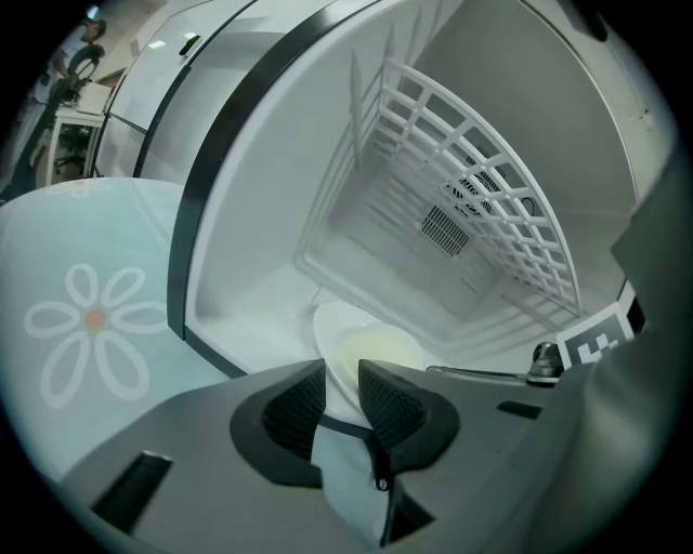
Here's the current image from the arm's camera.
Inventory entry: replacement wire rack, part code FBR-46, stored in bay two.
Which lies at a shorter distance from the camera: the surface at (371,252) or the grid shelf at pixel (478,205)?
The grid shelf at pixel (478,205).
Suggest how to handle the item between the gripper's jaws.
grip the rim gently and keep it level
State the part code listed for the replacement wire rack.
The part code listed is FBR-46.
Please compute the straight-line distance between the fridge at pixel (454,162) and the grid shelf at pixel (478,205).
0.064m.
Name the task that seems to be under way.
moving a dish at an open compartment
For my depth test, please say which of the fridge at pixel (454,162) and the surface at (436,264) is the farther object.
The surface at (436,264).
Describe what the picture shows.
A gripper holds a pale dish at an open white compartment with a grid rack inside, beside a light blue surface with a white flower design.
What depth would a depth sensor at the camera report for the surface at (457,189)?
0.155m.
